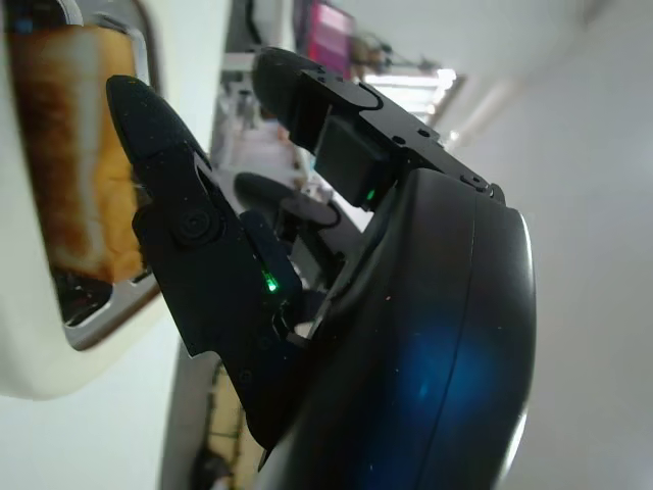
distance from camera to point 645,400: 214.0 cm.
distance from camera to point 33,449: 26.6 cm.
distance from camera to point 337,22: 163.6 cm.
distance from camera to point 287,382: 6.9 cm.
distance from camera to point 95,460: 36.1 cm.
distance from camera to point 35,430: 26.6 cm.
